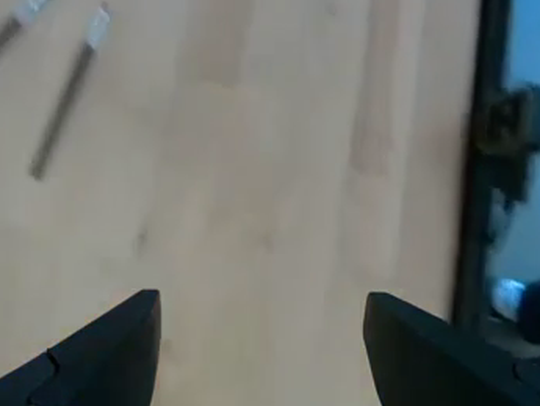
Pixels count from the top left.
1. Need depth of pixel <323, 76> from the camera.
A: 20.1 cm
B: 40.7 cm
B
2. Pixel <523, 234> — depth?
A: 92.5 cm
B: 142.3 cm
B
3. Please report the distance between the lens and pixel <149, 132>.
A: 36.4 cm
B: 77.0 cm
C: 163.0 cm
A
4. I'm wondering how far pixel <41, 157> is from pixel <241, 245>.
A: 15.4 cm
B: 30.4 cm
A
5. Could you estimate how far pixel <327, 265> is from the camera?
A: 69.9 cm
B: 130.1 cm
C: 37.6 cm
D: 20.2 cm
C
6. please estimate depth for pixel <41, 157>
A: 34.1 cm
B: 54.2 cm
A
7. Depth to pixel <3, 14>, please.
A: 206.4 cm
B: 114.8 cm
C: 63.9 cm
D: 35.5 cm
D
